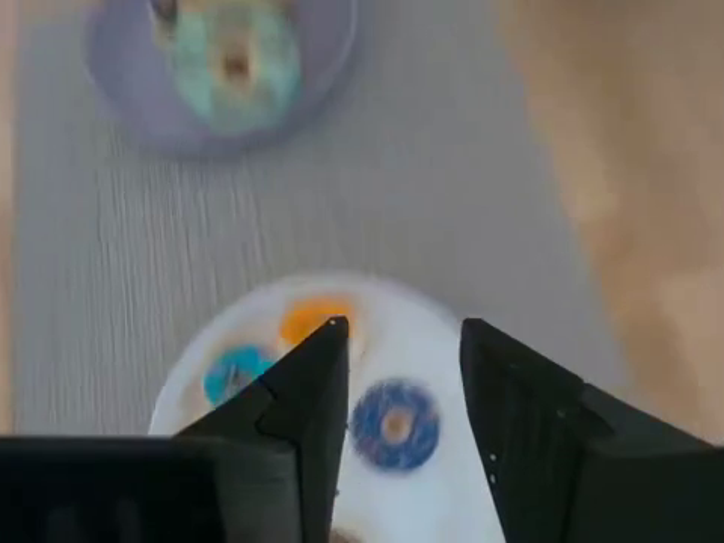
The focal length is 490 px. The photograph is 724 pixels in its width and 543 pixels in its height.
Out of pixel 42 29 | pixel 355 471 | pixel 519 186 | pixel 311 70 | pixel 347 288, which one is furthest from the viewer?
pixel 42 29

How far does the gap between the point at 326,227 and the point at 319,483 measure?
0.772 ft

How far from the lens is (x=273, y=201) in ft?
1.027

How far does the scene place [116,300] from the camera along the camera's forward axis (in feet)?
1.000

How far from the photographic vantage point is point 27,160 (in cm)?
34.4

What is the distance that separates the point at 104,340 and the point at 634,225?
1.065ft

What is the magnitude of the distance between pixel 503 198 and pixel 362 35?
0.509ft

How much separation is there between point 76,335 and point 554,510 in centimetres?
31.0

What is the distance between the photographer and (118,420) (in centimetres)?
28.4

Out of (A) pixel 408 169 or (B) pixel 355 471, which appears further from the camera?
(A) pixel 408 169

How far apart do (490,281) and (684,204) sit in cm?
12.3

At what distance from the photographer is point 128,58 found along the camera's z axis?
13.62 inches

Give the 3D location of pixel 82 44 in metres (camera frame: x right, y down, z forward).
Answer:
(-0.212, -0.172, 0.368)

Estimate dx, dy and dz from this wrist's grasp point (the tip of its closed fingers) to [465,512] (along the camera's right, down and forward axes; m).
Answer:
(0.040, 0.097, 0.126)

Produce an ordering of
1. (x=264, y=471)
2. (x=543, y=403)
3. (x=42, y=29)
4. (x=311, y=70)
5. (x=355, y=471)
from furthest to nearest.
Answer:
(x=42, y=29) > (x=311, y=70) > (x=355, y=471) > (x=543, y=403) > (x=264, y=471)

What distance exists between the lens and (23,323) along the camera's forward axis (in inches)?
12.11

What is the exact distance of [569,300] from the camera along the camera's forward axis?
277mm

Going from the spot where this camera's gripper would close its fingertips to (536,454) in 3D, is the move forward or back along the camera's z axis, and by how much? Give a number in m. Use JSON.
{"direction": "back", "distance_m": 0.037}

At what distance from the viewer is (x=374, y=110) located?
1.063 feet

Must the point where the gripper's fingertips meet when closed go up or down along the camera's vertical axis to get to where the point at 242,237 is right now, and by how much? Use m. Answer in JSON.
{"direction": "up", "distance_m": 0.040}

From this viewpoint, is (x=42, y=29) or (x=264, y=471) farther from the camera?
(x=42, y=29)

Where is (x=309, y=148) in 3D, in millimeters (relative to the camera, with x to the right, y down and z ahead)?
(-34, -81, 321)

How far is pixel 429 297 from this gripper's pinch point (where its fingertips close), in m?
0.178

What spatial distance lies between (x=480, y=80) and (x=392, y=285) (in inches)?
5.95

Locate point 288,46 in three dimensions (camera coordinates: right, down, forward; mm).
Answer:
(-47, -145, 315)

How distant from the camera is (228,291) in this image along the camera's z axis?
29.9 centimetres

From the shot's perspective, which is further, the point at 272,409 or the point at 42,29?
the point at 42,29
